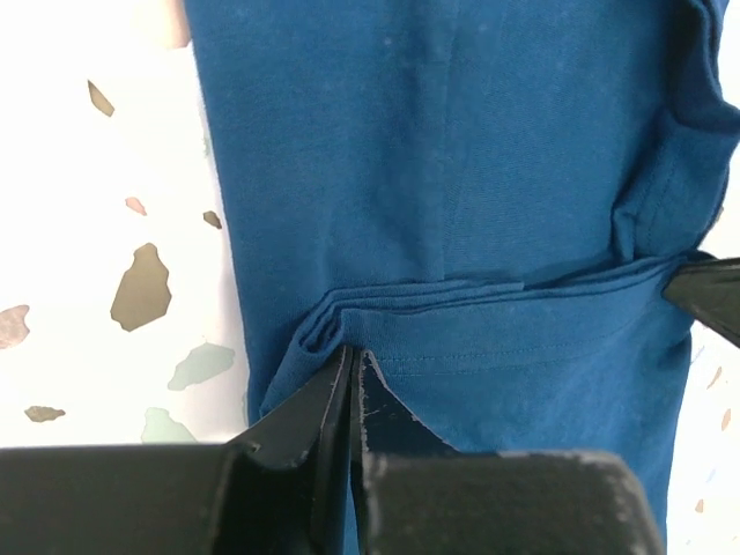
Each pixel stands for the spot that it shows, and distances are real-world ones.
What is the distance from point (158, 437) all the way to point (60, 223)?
0.224ft

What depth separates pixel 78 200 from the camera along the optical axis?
112mm

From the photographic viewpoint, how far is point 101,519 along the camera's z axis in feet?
0.10

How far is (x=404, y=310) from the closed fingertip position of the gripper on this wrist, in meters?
0.02

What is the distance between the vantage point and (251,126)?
121 millimetres

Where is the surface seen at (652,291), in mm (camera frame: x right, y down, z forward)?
(120, 5, 195)

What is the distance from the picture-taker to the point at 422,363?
15.7cm

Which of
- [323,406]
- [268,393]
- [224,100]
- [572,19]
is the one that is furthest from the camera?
[572,19]

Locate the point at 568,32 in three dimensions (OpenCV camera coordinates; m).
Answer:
(0.068, -0.088, 0.159)

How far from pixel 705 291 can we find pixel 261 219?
17.7 centimetres

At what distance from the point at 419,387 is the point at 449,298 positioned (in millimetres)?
34

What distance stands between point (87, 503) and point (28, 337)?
0.11m

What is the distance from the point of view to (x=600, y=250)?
0.19 metres

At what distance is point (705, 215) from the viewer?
180 mm

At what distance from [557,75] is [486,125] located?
0.116 feet

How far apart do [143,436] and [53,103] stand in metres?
0.09

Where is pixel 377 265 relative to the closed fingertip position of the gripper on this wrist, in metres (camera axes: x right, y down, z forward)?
(0.008, -0.030, 0.000)

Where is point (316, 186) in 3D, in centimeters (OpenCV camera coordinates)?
(-1.8, -2.8, 13.2)

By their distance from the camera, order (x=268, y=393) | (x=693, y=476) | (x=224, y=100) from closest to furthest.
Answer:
(x=224, y=100) → (x=268, y=393) → (x=693, y=476)

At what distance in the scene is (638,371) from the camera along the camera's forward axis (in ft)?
0.72

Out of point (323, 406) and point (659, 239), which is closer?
point (323, 406)

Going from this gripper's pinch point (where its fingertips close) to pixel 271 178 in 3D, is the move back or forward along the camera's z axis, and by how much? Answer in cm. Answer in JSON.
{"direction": "back", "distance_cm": 2.2}

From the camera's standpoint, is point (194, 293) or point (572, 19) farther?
point (572, 19)

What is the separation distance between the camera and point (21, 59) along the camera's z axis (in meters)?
0.10

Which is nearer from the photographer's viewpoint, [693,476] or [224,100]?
[224,100]

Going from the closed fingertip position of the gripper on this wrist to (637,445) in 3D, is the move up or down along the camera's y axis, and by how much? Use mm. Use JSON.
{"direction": "down", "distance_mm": 59}

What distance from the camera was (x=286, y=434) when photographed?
78 mm
